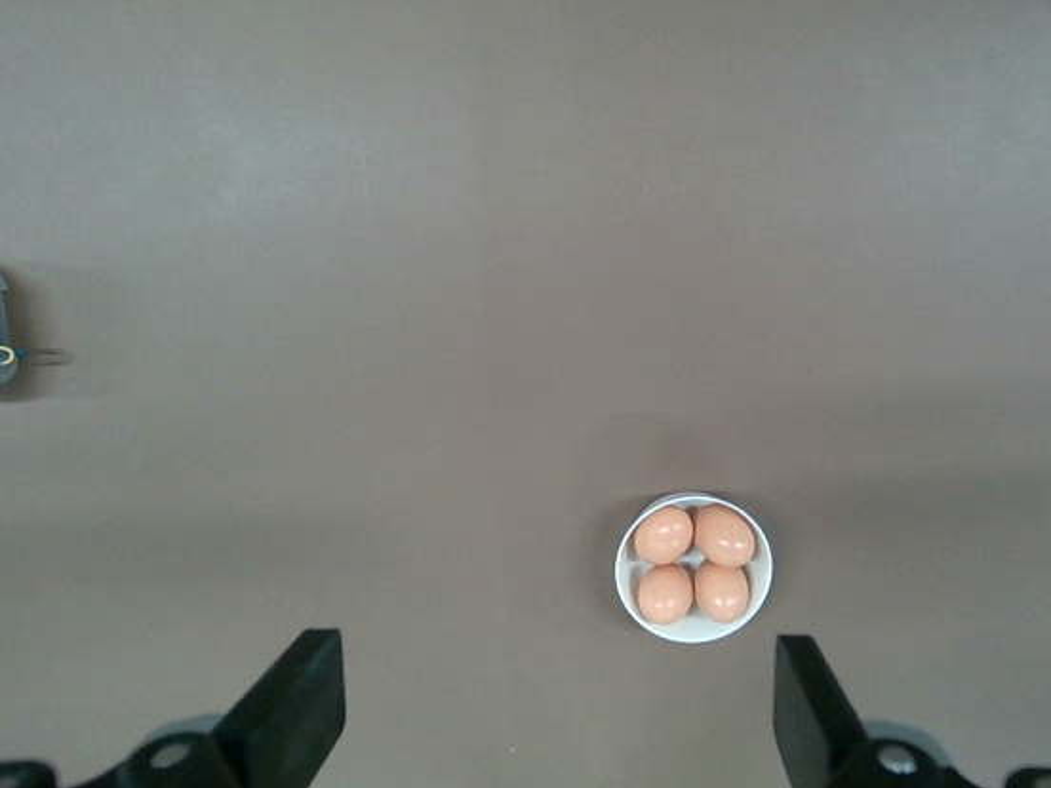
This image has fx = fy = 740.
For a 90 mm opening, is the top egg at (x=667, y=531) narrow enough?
yes

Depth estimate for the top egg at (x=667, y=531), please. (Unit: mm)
Around 547 mm.

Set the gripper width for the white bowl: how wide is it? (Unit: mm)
Best guess: 118 mm.

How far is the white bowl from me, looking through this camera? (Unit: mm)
Depth: 562 mm.

